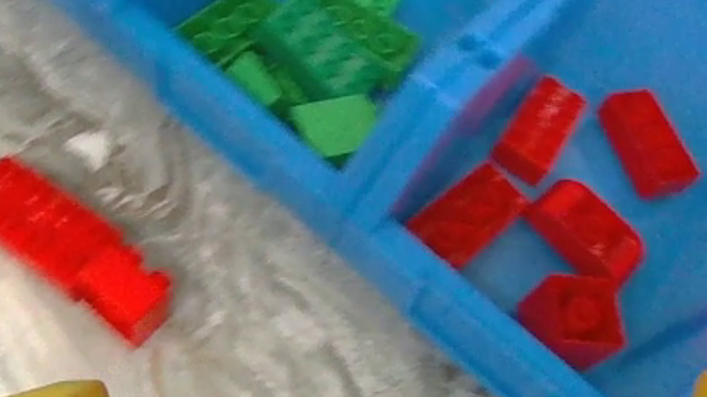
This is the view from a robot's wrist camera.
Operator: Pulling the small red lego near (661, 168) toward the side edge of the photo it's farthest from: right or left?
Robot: left
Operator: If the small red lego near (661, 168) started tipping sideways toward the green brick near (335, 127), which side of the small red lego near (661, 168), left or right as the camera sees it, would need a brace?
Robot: left
